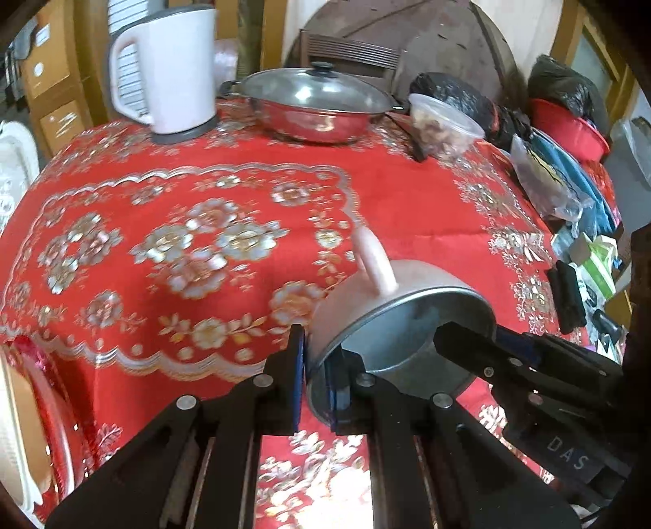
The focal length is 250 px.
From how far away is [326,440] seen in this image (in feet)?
0.532

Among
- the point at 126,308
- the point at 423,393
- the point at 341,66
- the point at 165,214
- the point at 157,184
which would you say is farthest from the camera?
the point at 341,66

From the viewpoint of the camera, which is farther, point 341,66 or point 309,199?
point 341,66

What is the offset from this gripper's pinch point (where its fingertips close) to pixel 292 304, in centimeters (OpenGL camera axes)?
(-1.8, 0.2, -9.3)

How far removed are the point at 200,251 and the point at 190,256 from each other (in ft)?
0.038

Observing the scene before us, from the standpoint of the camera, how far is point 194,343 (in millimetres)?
191

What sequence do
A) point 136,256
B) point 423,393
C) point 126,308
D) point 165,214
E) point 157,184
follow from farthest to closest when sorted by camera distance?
1. point 157,184
2. point 165,214
3. point 136,256
4. point 126,308
5. point 423,393

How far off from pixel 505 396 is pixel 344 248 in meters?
0.215

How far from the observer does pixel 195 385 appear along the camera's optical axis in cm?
17.2

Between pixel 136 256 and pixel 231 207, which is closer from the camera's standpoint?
pixel 136 256

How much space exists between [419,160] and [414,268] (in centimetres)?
37.4

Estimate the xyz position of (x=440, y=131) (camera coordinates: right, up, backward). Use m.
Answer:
(0.232, 0.246, -0.365)

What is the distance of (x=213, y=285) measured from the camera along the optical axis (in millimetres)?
223

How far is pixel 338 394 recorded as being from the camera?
0.245 ft

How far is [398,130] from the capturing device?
0.465 metres

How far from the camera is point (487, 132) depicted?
63.5 centimetres

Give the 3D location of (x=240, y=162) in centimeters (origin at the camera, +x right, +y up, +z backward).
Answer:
(-10.4, 15.0, -32.8)

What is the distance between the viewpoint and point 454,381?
0.398ft

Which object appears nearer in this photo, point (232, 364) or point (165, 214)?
point (232, 364)

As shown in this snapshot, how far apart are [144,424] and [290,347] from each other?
6.72 inches

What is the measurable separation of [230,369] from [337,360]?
13.0cm

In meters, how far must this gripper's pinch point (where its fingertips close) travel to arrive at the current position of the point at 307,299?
0.097

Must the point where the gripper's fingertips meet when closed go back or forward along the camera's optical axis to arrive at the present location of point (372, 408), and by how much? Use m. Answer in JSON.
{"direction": "back", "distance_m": 0.064}

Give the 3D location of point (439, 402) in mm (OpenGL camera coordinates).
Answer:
(40, -43, -64)

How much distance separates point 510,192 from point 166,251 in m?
0.647

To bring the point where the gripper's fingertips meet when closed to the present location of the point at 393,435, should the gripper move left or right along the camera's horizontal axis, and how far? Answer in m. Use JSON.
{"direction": "right", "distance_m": 0.021}

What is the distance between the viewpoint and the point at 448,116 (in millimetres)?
360
